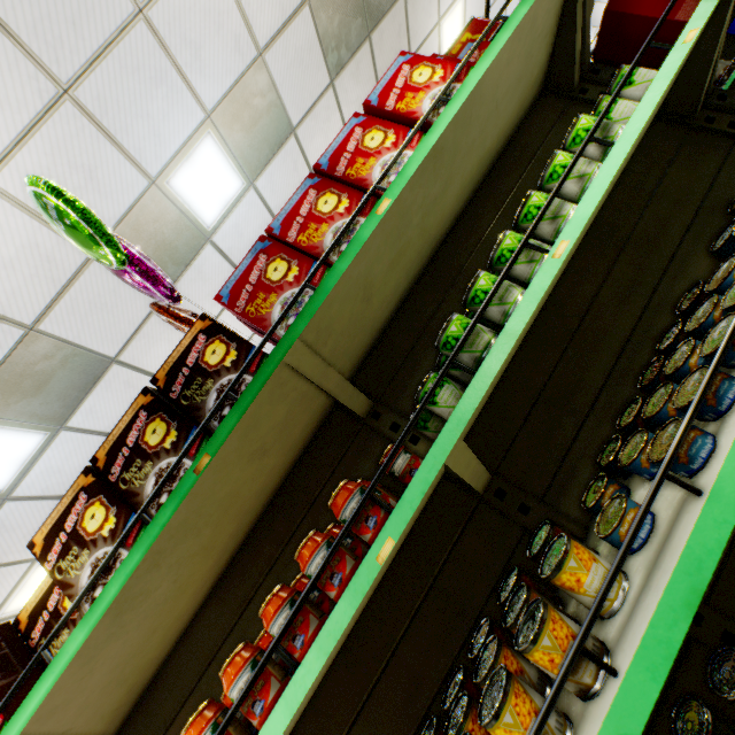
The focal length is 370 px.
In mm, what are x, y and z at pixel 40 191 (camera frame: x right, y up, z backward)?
(-1416, 764, -1593)

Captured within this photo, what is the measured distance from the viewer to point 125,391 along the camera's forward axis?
4.49 metres

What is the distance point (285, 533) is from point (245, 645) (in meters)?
0.55

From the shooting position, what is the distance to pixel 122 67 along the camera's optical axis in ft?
9.73

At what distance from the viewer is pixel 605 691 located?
0.83m

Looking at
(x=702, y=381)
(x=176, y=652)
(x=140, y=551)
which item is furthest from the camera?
(x=176, y=652)

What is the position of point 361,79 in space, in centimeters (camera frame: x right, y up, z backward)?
(-9, 409, -522)

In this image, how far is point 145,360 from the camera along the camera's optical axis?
4.50 meters

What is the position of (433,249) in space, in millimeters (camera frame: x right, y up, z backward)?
(331, 590, -1843)

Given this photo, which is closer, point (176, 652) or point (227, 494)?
point (227, 494)

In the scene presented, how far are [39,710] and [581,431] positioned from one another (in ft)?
6.46

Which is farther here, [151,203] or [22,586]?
[22,586]

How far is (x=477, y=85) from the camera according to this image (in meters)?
1.37

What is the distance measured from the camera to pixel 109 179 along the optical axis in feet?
10.7

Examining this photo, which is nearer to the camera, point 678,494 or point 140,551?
point 678,494

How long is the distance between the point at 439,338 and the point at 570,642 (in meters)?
0.86

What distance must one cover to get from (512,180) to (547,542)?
5.63 feet

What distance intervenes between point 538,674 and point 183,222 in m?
4.62

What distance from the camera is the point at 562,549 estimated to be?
103 centimetres

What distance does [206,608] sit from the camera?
62.6 inches

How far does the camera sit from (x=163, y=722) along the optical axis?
149 centimetres

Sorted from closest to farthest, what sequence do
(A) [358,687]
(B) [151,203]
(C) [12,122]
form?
1. (A) [358,687]
2. (C) [12,122]
3. (B) [151,203]

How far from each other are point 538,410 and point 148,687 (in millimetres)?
2008
